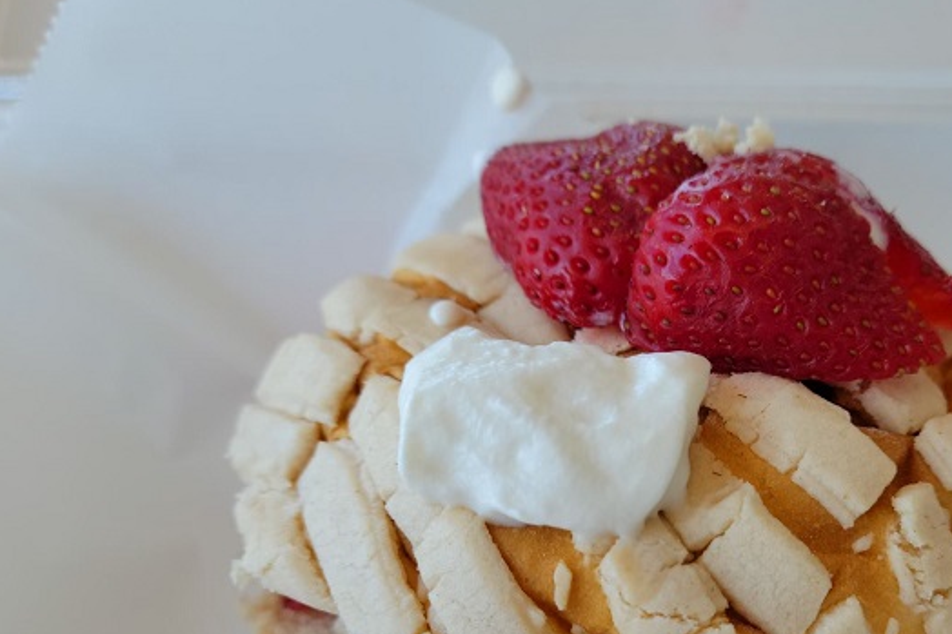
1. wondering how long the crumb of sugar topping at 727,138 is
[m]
around 0.013m
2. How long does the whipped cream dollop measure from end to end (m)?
around 0.035m
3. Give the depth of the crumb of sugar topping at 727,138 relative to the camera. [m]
around 0.229m
